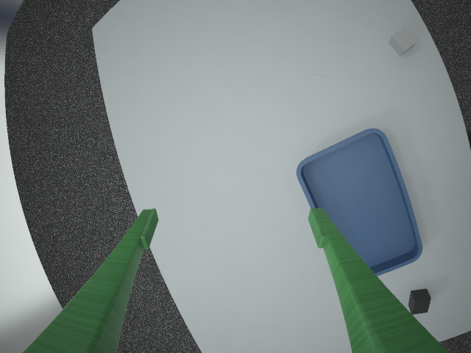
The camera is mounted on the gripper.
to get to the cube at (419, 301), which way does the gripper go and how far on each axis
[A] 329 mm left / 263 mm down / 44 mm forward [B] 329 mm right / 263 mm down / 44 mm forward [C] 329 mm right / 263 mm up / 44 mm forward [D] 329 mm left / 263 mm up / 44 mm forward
[B] 329 mm right / 263 mm down / 44 mm forward
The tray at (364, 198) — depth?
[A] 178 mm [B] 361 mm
[B] 361 mm
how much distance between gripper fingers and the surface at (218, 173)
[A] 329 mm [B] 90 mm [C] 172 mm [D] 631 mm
[A] 329 mm
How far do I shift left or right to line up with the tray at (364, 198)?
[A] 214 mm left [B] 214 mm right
[B] 214 mm right
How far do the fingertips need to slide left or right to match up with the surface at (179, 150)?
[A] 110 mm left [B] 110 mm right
[A] 110 mm left
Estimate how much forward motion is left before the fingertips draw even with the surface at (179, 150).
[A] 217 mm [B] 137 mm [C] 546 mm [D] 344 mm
[D] 344 mm
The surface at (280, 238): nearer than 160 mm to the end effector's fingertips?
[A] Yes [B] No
[B] No
